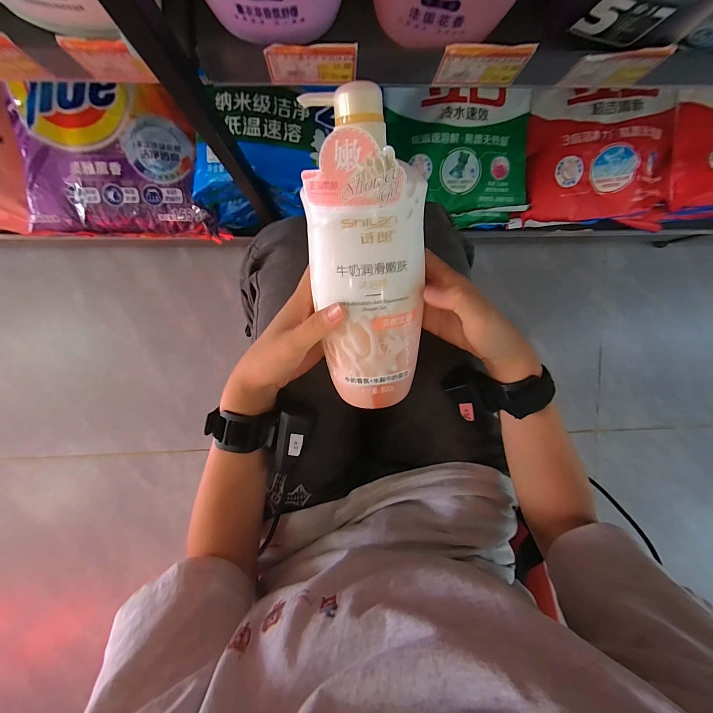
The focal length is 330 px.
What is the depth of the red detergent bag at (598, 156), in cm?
56.6
